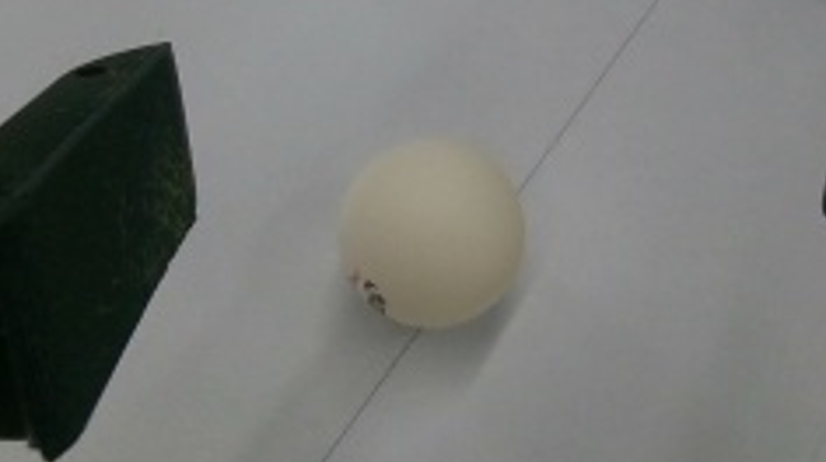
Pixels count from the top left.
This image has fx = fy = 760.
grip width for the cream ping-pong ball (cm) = 4
